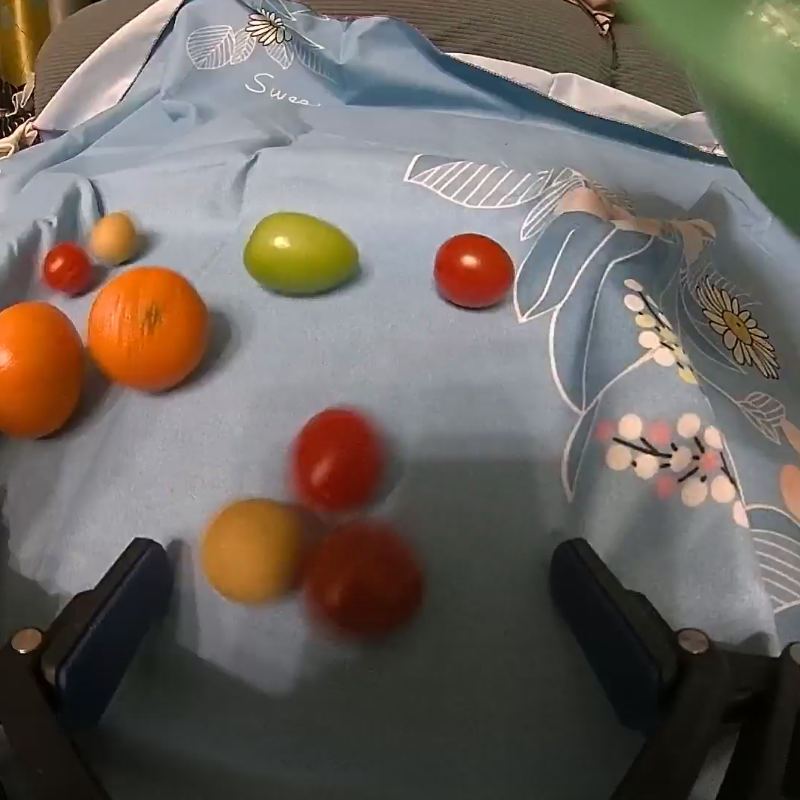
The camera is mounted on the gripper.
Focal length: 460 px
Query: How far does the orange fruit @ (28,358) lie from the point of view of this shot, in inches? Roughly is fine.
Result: I'd say 5 in.
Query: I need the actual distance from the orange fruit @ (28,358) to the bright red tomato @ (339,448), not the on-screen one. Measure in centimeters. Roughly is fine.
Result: ~10 cm
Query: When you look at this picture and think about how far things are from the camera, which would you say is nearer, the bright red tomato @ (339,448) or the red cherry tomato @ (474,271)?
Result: Pretty sure it's the bright red tomato.
